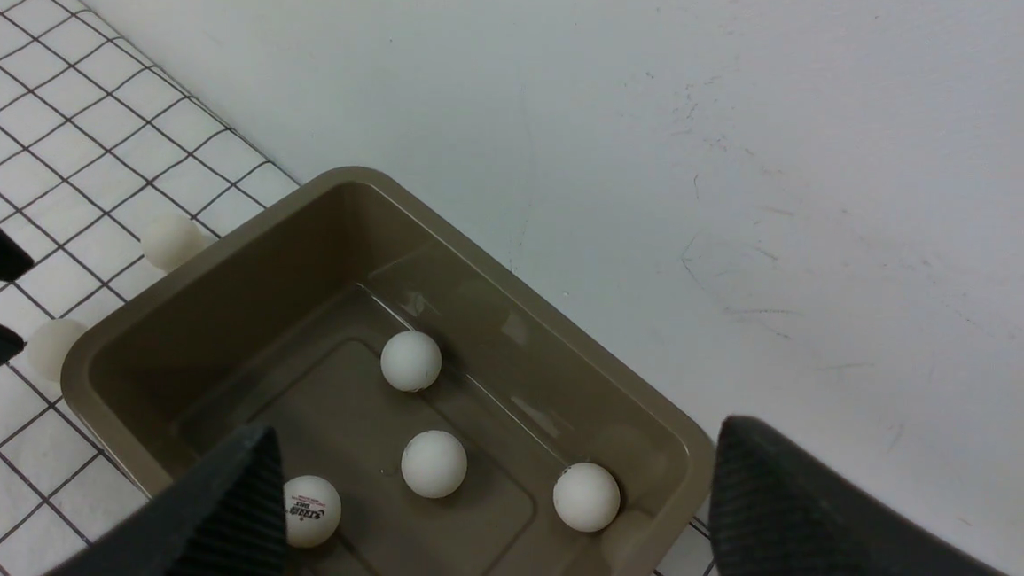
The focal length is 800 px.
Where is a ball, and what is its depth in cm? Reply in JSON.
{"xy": [410, 353], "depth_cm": 52.3}
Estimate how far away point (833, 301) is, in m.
0.337
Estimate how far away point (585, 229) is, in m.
0.425
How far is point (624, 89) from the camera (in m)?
0.347
